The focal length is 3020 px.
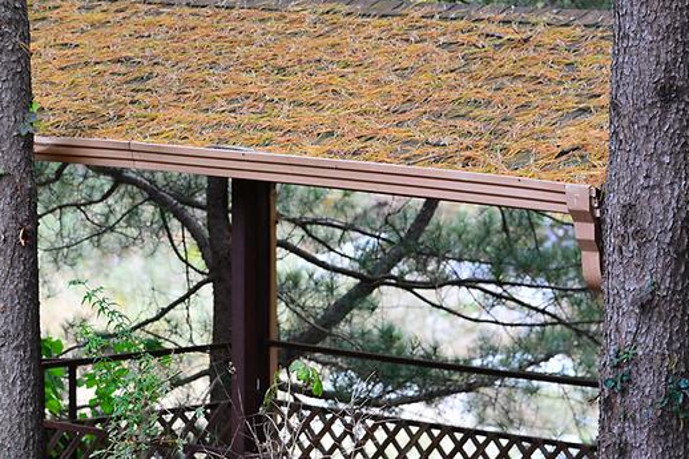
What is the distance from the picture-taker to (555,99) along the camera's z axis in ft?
49.4

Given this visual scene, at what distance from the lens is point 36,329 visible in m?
16.4

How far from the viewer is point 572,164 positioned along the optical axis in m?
13.5

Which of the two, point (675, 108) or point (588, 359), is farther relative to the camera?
point (588, 359)

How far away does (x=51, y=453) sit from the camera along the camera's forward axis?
2043cm

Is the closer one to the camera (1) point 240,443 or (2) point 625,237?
(2) point 625,237

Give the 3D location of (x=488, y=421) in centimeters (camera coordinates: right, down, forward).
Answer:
(144, 191, 3020)

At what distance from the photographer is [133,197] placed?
2897 centimetres

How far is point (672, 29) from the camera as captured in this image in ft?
42.9

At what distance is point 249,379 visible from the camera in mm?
17050

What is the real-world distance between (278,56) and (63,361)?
380 centimetres

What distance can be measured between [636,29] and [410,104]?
2445 mm

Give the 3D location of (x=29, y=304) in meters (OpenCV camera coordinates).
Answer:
(-1.71, 0.40, 16.37)

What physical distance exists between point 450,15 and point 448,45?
3.38 feet

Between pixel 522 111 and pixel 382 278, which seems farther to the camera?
pixel 382 278

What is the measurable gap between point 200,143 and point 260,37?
3.14 metres

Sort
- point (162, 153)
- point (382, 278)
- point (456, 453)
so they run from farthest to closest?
point (382, 278) > point (456, 453) > point (162, 153)

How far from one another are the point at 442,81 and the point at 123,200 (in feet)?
46.2

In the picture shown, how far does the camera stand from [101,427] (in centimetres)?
1777

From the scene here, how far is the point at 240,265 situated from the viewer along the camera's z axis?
54.3ft

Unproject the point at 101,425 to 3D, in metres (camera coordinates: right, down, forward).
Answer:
(-1.67, 1.34, 20.69)

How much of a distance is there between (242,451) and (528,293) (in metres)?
29.7

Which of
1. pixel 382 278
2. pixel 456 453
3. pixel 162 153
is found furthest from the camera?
pixel 382 278
